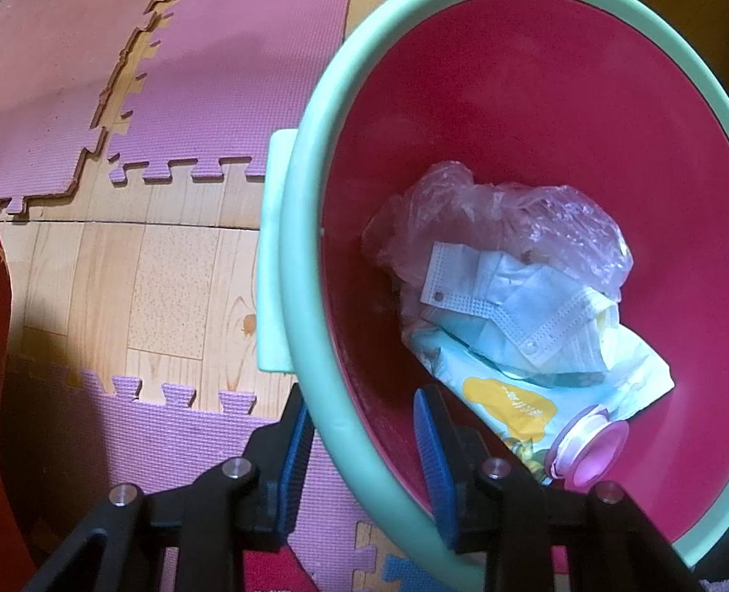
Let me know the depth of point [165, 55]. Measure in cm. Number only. 35.8
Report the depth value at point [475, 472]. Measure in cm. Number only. 7.5
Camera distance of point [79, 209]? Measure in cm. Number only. 33.8
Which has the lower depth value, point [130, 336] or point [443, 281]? point [443, 281]
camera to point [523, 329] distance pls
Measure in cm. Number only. 20.0
